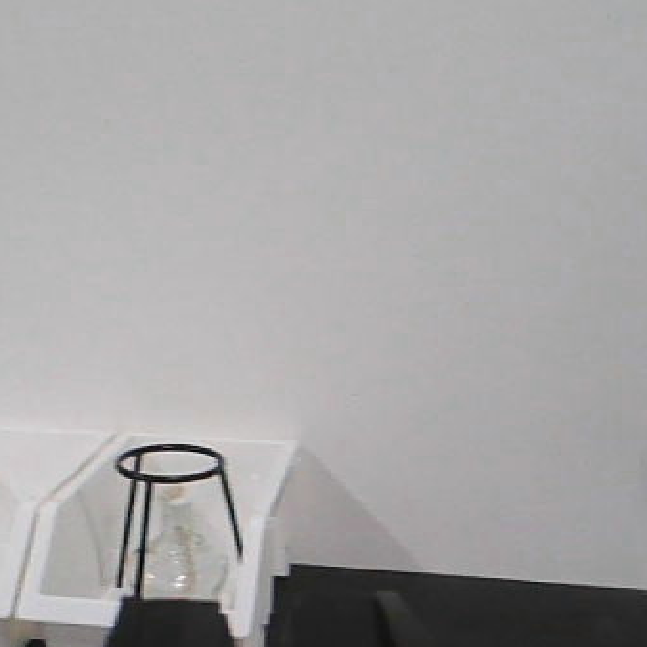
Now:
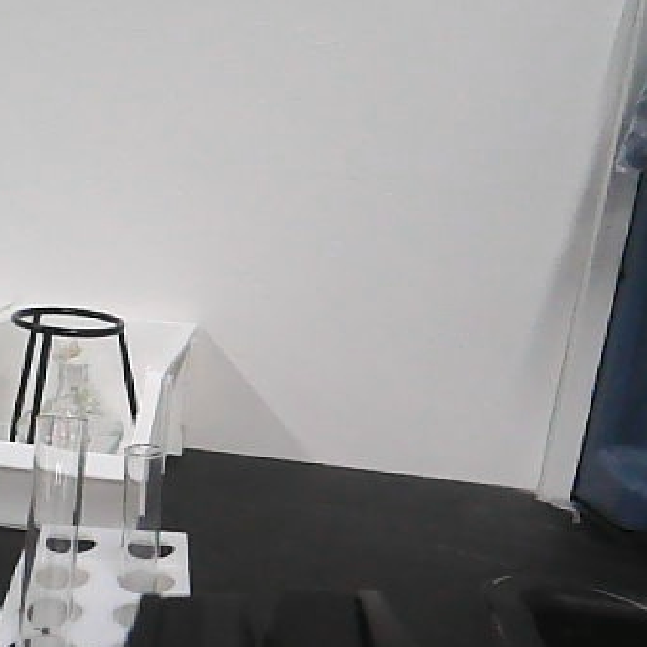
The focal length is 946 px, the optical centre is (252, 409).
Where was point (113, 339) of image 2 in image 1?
[215, 480]
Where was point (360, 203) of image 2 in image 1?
[455, 310]
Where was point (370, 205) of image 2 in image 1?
[466, 311]
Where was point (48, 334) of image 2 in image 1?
[150, 482]
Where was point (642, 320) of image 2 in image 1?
out of view
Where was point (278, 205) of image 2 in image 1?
[370, 318]
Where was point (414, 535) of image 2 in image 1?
out of view
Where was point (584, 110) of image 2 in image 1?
out of view
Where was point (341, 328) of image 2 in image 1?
[445, 435]
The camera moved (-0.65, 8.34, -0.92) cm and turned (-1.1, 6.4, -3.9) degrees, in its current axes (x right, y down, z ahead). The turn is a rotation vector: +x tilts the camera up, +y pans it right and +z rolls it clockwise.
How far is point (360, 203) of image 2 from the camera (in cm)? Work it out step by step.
Same point in image 1: (455, 310)
Lens distortion: small
With the camera's turn undone = (455, 310) rotated by (1.1, -6.4, 3.9) degrees = (354, 304)
Shift in y = 304 - 203 = 101 px
Pixels from centre = 304 - 409 = -105 px
Depth = (focal length * move down - pixels from centre * move ahead) / shift = (946 * 8.34 - (-105) * (-0.92)) / 101 = (7889.64 - 96.6) / 101 = 7793.04 / 101 = 77.2 cm
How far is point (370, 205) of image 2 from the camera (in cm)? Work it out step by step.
Same point in image 1: (466, 311)
Lens distortion: small
With the camera's turn undone = (466, 311) rotated by (1.1, -6.4, 3.9) degrees = (364, 306)
Shift in y = 306 - 205 = 101 px
Pixels from centre = 306 - 409 = -103 px
Depth = (focal length * move down - pixels from centre * move ahead) / shift = (946 * 8.34 - (-103) * (-0.92)) / 101 = (7889.64 - 94.76) / 101 = 7794.88 / 101 = 77.2 cm
